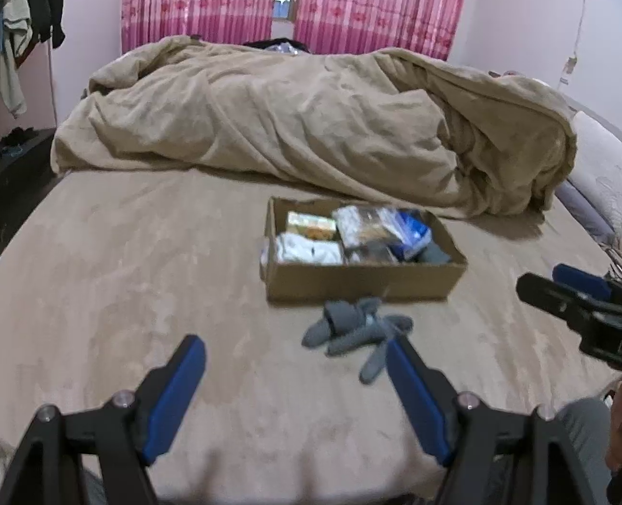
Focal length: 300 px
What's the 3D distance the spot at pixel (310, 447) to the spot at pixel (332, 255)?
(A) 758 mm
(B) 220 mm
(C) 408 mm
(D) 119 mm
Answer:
B
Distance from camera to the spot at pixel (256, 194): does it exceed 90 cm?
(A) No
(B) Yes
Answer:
A
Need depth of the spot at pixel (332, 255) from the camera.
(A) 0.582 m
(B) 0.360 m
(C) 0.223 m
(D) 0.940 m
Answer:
B
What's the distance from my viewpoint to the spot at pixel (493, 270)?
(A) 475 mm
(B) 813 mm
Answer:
A
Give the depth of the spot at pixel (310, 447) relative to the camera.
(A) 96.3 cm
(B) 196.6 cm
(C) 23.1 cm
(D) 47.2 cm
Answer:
C
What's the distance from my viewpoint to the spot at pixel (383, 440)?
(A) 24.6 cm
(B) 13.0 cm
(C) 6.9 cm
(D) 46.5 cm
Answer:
A
